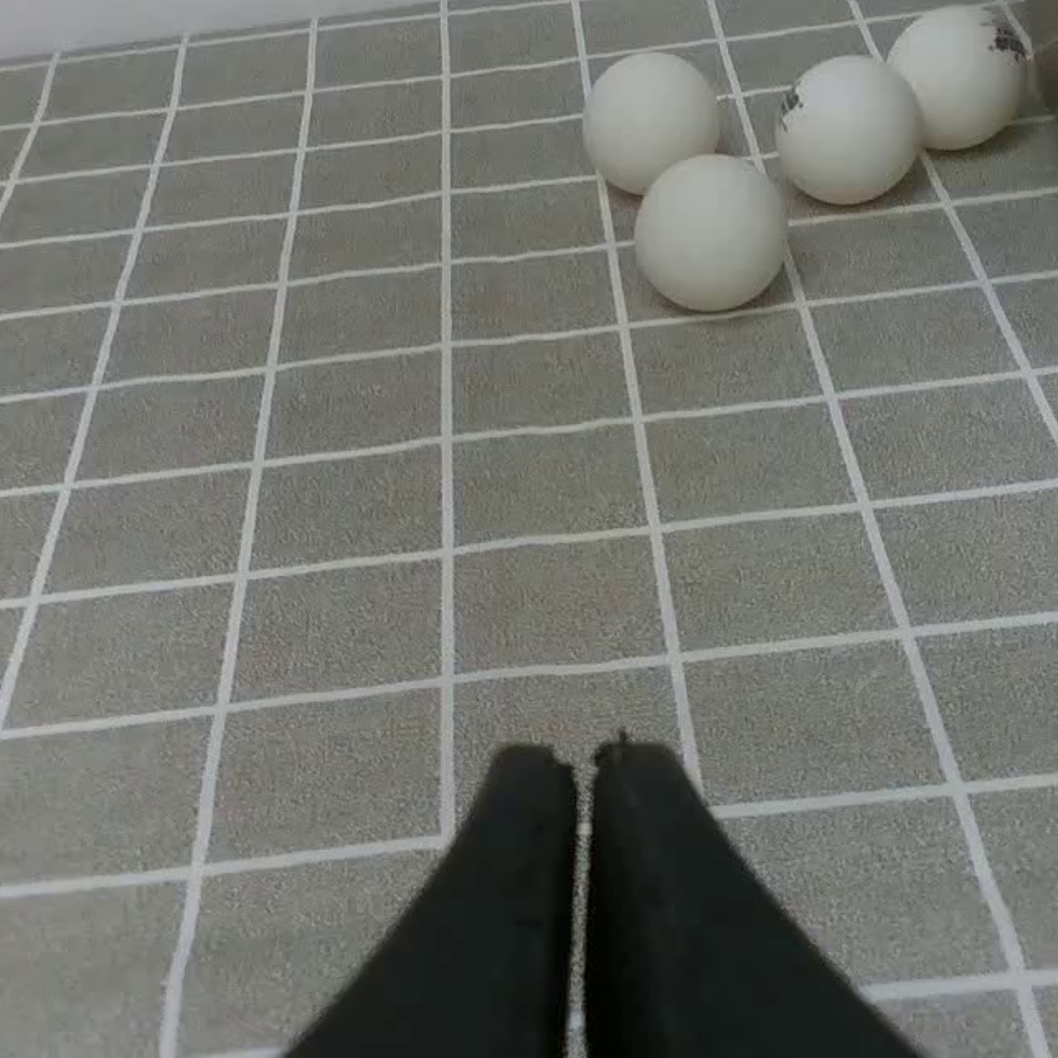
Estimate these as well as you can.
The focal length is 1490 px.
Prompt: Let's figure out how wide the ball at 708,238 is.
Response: 3.8 cm

